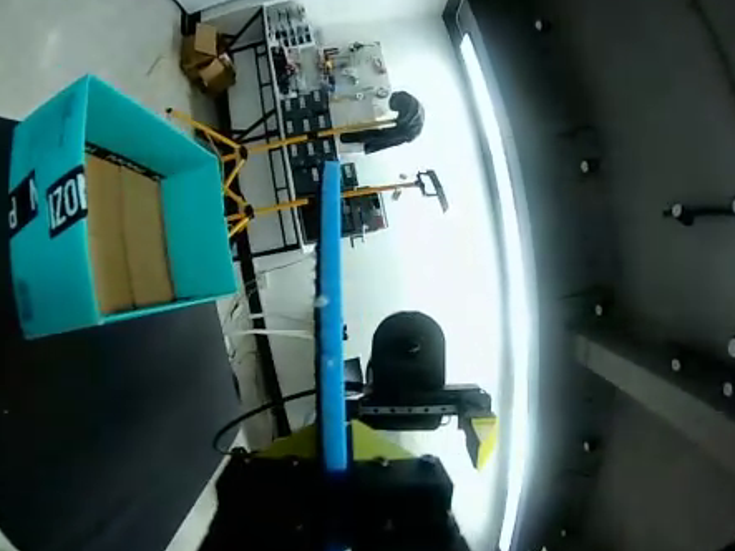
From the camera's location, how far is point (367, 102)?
9.414 feet

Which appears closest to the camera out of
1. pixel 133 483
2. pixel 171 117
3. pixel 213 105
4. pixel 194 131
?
pixel 133 483

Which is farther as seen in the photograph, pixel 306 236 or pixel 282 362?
pixel 282 362

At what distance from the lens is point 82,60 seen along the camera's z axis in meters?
1.062

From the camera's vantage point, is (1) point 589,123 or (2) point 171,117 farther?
(1) point 589,123

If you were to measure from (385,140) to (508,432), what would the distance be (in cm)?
312.6

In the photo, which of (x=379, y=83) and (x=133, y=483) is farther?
(x=379, y=83)

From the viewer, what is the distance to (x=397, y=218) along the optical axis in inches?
121.99

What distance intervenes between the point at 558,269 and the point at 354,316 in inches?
80.42

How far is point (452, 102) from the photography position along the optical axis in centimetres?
306.7

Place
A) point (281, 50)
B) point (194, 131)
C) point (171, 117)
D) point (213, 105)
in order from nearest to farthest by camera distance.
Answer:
point (171, 117), point (194, 131), point (281, 50), point (213, 105)

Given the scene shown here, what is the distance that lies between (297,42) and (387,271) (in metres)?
2.345

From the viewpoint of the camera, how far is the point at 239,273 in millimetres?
3065

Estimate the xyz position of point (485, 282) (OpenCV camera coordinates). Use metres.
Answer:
(1.123, 0.059, 3.199)

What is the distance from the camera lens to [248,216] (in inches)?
92.60

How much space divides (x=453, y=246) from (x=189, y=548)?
3.102 metres

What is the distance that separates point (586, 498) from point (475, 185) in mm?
3700

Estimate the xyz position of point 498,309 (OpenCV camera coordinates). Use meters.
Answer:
(1.280, 0.313, 3.227)

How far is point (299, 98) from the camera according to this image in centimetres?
257.3

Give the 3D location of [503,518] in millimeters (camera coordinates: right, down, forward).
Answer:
(1820, 3008, 3394)

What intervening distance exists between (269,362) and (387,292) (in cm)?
134.2

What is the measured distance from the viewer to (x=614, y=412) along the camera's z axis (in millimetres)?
2588

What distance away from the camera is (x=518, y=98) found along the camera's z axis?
2.842 metres
